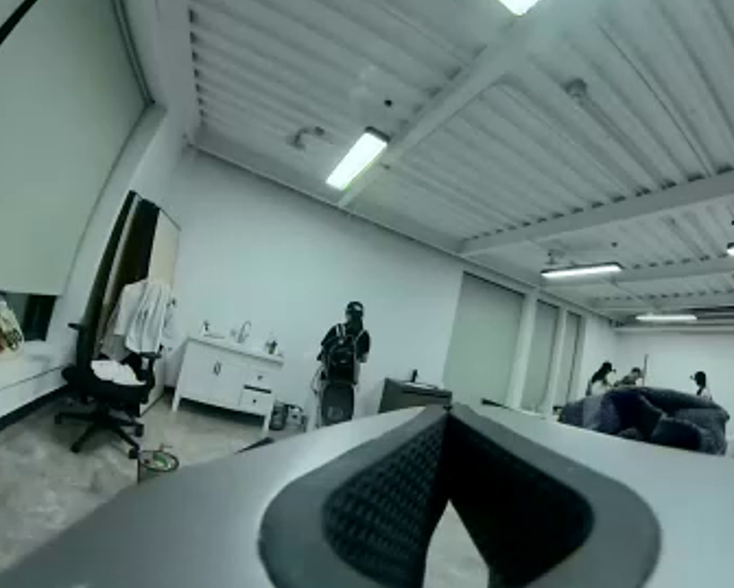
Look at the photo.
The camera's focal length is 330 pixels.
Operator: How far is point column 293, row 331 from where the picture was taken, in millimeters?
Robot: 4235mm
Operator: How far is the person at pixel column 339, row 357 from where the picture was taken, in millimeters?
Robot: 3313mm
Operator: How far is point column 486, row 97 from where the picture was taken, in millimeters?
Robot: 1889mm
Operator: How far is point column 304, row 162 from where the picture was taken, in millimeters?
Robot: 3814mm
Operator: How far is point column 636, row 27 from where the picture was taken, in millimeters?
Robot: 957mm
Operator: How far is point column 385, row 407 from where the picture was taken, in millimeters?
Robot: 4427mm
